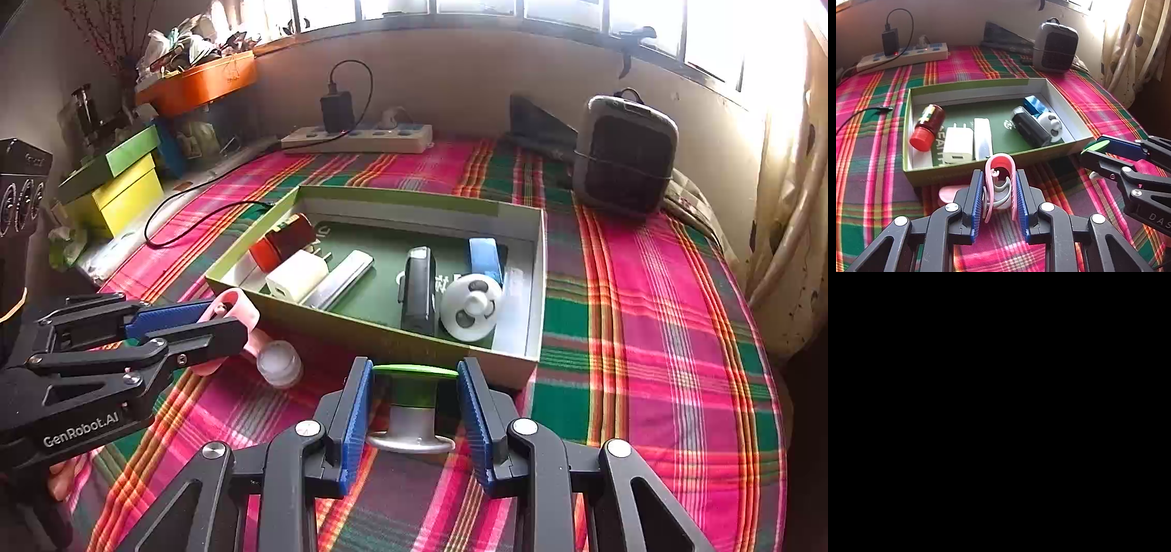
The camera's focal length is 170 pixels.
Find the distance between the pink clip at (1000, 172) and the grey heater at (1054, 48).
Roughly 36.0 cm.
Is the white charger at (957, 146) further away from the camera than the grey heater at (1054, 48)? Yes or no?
no
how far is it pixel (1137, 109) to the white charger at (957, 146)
About 85.4 cm apart.
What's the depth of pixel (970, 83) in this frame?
Estimated at 25.4 cm.
